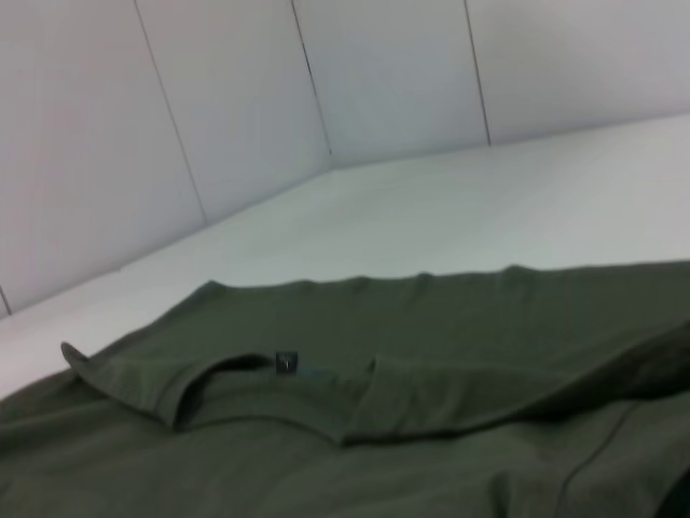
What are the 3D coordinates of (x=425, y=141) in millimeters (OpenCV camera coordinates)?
(147, -240, 1305)

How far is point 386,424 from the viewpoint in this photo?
377mm

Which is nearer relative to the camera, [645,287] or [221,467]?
[221,467]

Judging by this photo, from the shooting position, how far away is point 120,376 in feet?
1.828

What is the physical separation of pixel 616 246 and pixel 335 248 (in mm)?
343

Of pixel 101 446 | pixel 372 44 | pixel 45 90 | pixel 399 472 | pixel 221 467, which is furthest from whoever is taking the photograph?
pixel 372 44

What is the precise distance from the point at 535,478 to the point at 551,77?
3.107 ft

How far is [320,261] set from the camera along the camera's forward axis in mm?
766

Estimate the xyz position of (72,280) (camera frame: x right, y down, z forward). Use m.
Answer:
(-0.422, 0.027, 0.996)

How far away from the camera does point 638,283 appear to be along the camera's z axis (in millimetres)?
479

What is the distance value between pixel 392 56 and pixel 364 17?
0.309ft

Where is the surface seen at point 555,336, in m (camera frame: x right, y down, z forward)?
(0.134, 0.049, 0.432)

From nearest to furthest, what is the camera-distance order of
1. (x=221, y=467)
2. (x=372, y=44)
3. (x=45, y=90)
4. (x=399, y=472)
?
1. (x=399, y=472)
2. (x=221, y=467)
3. (x=45, y=90)
4. (x=372, y=44)

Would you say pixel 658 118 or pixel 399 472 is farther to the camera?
pixel 658 118

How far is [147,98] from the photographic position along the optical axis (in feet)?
3.632

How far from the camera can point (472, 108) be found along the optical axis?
121.9 cm

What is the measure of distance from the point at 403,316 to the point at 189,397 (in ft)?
0.583

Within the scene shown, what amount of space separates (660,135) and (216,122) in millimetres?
751

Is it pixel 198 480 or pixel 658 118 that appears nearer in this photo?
pixel 198 480

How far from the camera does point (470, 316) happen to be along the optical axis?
49.7cm

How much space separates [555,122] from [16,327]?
2.932 feet

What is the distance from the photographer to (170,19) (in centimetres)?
114.6

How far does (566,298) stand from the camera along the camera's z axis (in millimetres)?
486
